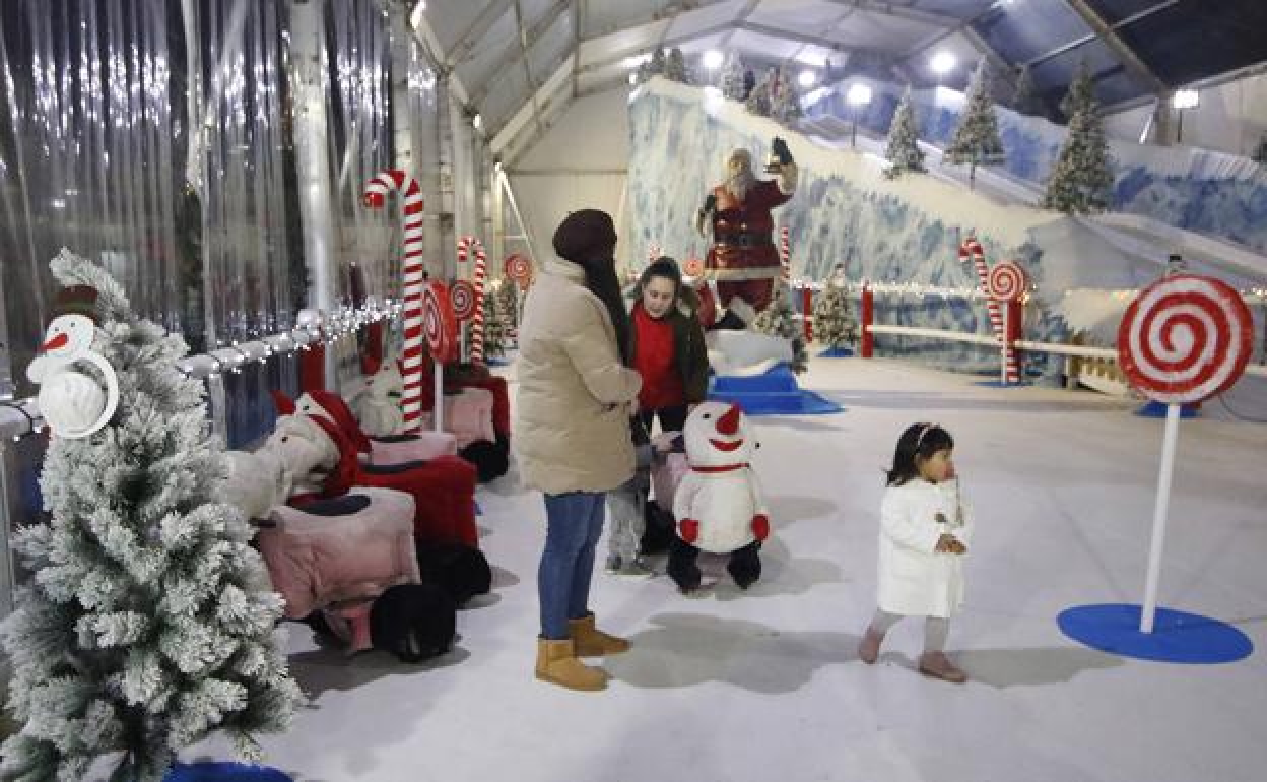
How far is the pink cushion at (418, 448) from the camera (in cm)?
384.0
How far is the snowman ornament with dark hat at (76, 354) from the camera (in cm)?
177.4
